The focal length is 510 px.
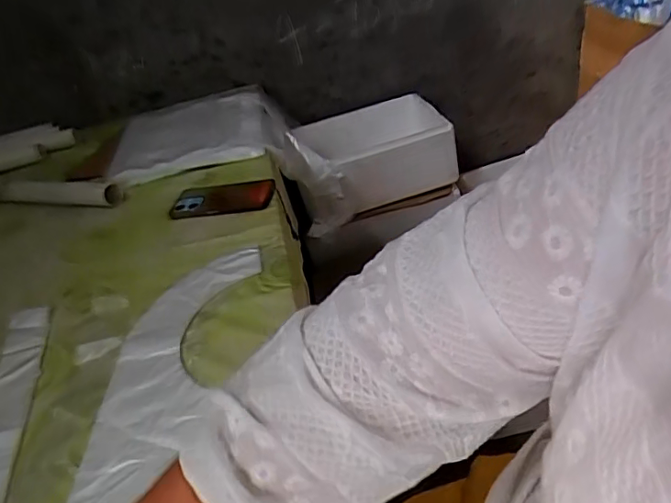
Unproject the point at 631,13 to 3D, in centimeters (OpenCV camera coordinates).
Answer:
(73.7, -59.5, 121.8)

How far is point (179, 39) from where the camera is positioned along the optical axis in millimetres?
1050

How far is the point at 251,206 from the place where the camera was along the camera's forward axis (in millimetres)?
802

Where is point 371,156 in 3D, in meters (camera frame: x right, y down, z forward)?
(0.084, -0.219, 1.170)

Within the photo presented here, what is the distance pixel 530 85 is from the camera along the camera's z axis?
1.564m

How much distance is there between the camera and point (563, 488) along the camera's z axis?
237 mm

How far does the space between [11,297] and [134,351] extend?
0.804ft

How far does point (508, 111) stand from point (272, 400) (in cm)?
146.3

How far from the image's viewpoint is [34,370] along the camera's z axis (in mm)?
617

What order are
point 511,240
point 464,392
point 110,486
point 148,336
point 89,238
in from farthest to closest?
point 89,238, point 148,336, point 110,486, point 464,392, point 511,240

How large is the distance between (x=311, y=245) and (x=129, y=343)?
61.7 cm

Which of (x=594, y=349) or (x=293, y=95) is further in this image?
(x=293, y=95)

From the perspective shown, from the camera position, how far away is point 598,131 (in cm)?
21.5

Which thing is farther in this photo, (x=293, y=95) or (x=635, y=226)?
(x=293, y=95)

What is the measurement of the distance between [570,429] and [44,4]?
1089 mm

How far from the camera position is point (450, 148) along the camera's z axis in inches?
47.65

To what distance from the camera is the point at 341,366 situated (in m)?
0.308

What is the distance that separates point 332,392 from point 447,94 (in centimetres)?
125.2

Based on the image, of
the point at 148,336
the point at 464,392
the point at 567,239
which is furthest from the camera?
the point at 148,336

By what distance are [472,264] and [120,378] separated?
1.480ft

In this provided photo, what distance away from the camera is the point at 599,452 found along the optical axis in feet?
0.723

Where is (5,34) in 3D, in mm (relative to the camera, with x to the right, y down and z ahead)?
(-630, -416, 1028)

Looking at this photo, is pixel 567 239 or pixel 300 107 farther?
pixel 300 107
